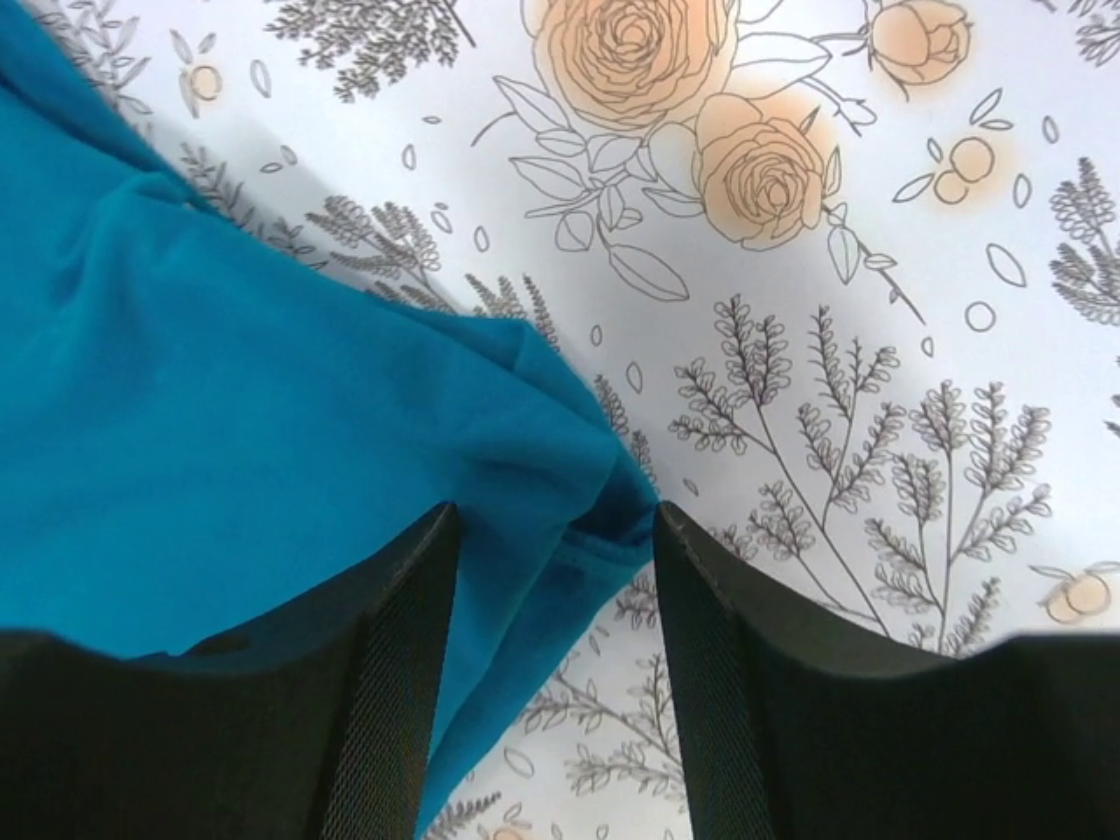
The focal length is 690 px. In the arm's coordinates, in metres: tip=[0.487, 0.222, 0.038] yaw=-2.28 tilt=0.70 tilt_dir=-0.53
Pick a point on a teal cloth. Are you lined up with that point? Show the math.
Teal cloth: at (228, 420)
Where the gripper would land if lowered vertically: (554, 516)
Offset right in the image ~ -0.074 m
Offset up in the image ~ 0.018 m
Image right, in the arm's axes = (cos(yaw), sin(yaw)) = (cos(-2.28), sin(-2.28)) = (-0.651, -0.759)
Image up, in the arm's axes = (-sin(yaw), cos(yaw)) = (0.759, -0.651)
Move = offset right * image right + offset up * image up = -0.074 * (-0.651, -0.759) + 0.018 * (0.759, -0.651) = (0.062, 0.044) m
New position = tip + move = (0.487, 0.222) + (0.062, 0.044) = (0.549, 0.266) m
Length of the move = sqrt(0.062**2 + 0.044**2) = 0.076 m
Lined up (within 0.02 m)? 0.076 >= 0.02, so no
